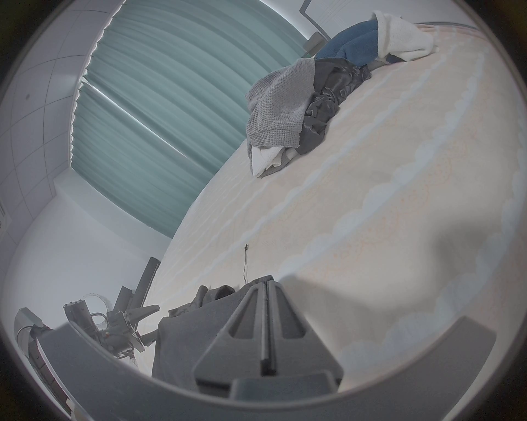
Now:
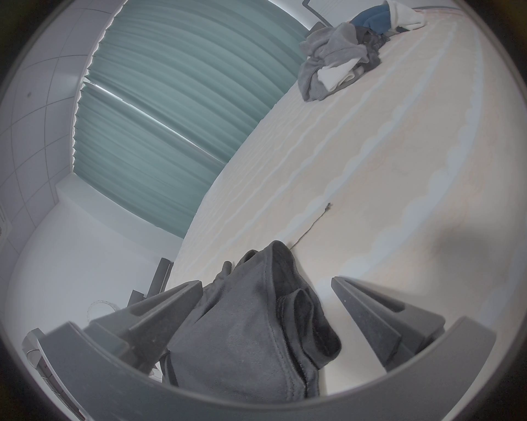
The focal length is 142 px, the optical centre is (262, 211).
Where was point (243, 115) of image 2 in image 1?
[231, 128]
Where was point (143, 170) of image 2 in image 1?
[135, 174]
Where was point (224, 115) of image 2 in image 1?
[212, 127]
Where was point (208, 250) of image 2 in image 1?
[168, 287]
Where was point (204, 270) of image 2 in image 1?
[163, 304]
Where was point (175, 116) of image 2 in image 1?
[165, 125]
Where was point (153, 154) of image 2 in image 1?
[144, 160]
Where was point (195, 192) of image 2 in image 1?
[184, 198]
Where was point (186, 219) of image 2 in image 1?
[175, 221]
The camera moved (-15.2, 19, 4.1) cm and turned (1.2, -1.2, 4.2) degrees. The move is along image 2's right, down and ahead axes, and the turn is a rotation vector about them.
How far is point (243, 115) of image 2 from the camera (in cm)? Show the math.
In image 1: (231, 128)
Lens distortion: too large to triangulate
Depth ≈ 126.1 cm
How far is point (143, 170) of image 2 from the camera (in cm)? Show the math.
In image 1: (135, 174)
Lens distortion: too large to triangulate
Depth ≈ 149.6 cm
